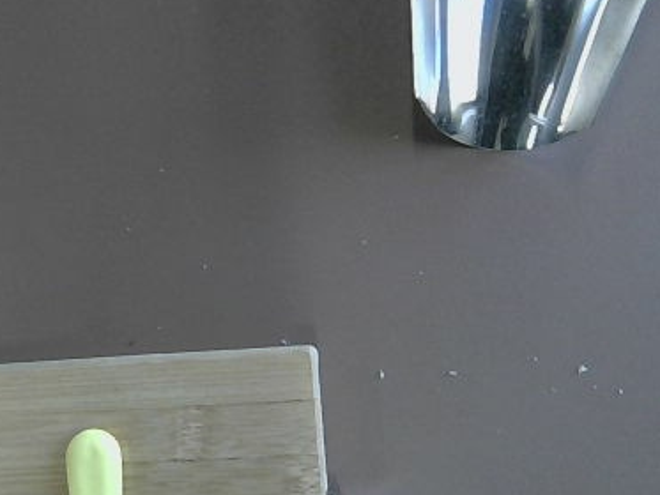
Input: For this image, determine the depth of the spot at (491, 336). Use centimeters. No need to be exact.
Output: 34 centimeters
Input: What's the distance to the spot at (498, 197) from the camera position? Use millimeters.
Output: 337 millimeters
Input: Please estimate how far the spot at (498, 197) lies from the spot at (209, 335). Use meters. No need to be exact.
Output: 0.13 meters
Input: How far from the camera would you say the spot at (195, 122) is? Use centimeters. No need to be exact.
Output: 34 centimeters
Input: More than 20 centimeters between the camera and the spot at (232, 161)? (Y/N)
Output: Y
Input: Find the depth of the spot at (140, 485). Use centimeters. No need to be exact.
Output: 33 centimeters
